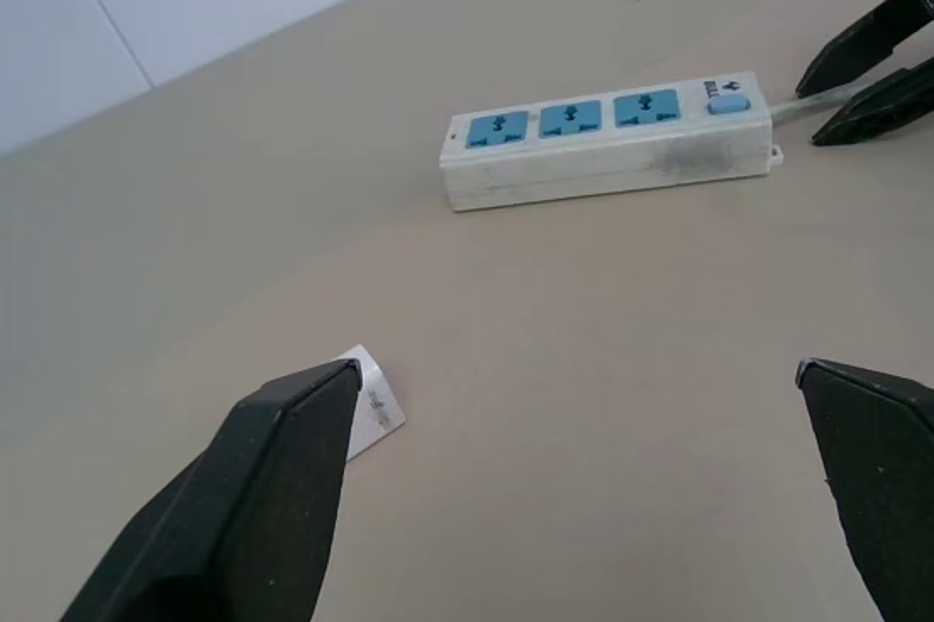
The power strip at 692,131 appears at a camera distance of 331 millimetres.
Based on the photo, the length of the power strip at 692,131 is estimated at 167 millimetres.
